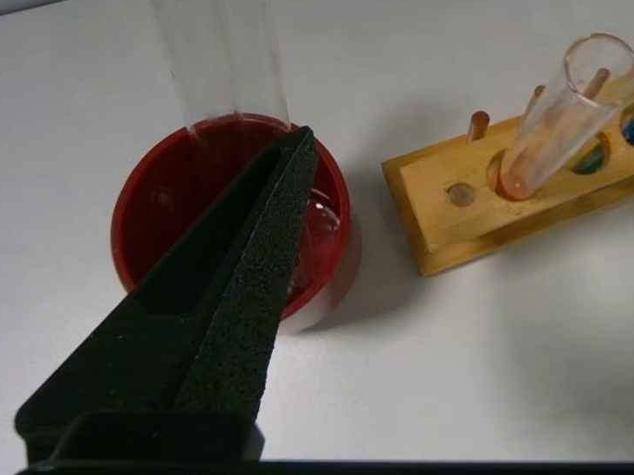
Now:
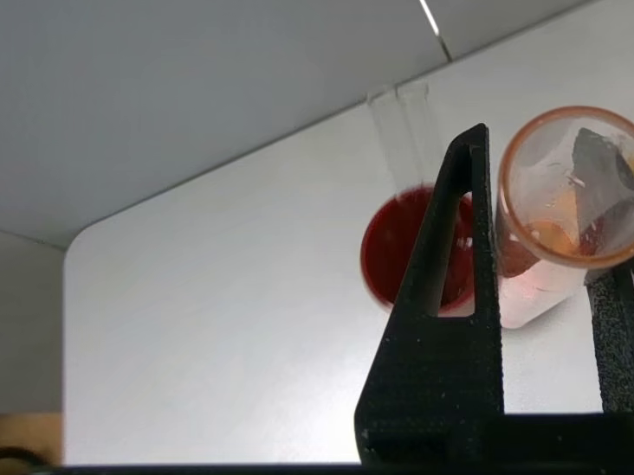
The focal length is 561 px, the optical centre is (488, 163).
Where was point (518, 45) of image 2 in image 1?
out of view
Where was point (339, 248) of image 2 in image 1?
[88, 199]
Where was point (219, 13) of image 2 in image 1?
out of view
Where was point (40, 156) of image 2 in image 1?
out of view
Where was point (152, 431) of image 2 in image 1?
out of view
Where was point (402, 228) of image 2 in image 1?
[195, 181]
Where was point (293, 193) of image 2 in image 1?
[10, 105]
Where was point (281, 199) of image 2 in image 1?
out of view
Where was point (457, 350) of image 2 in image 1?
on the gripper
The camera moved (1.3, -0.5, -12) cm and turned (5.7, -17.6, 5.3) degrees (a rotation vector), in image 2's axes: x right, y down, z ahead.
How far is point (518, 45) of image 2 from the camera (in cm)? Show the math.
Same point in image 1: out of view, so can't triangulate
Depth ≈ 49.0 cm
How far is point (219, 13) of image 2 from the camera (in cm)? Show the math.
Same point in image 1: out of view, so can't triangulate
Depth ≈ 37.1 cm
